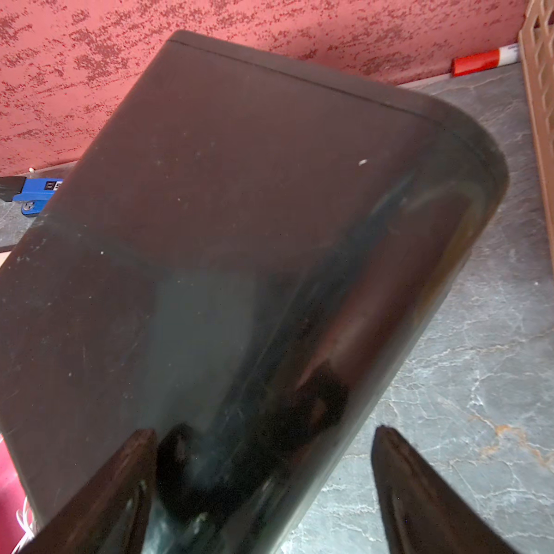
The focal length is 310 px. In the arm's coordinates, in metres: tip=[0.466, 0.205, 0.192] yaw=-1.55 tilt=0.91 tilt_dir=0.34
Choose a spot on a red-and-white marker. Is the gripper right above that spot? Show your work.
Red-and-white marker: pixel (486, 60)
Spot straight below the gripper: (262, 448)
Error right in the image ~ 0.160 m
Error up in the image ~ 0.301 m
Image right, in the arm's axes = (cos(yaw), sin(yaw)) = (cos(-1.55), sin(-1.55)) = (0.021, -1.000)
Image up, in the arm's axes = (-sin(yaw), cos(yaw)) = (1.000, 0.021)
Move = error right * image right + error up * image up = 0.160 * (0.021, -1.000) + 0.301 * (1.000, 0.021) = (0.304, -0.154) m
Goal = tip + move = (0.466, 0.205) + (0.304, -0.154) = (0.770, 0.051) m
Distance to move = sqrt(0.304**2 + (-0.154)**2) = 0.341 m
Lined up (within 0.02 m)? 0.341 >= 0.02, so no
